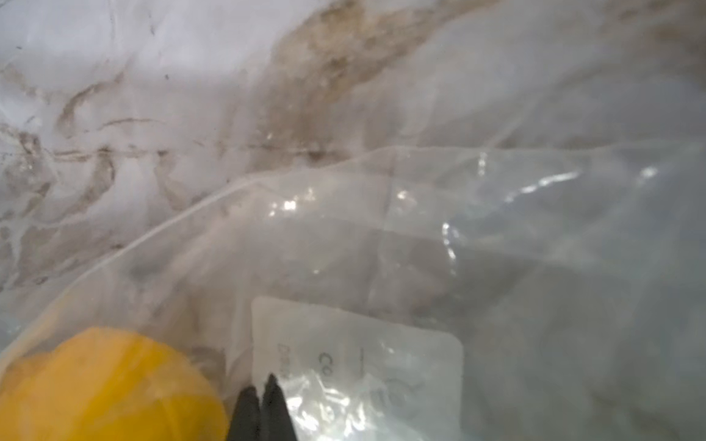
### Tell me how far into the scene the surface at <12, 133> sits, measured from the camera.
Approx. 12.3 cm.

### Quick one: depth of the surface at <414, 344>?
Approx. 10.5 cm.

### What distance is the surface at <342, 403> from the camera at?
Approx. 11.2 cm.

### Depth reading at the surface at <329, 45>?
Approx. 9.5 cm.

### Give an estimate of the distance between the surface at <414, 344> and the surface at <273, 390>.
Approx. 3.5 cm.

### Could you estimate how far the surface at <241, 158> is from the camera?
Approx. 10.6 cm.

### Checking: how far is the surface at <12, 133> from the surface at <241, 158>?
Approx. 9.4 cm.

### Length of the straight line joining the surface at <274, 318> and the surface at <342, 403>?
Approx. 2.6 cm.

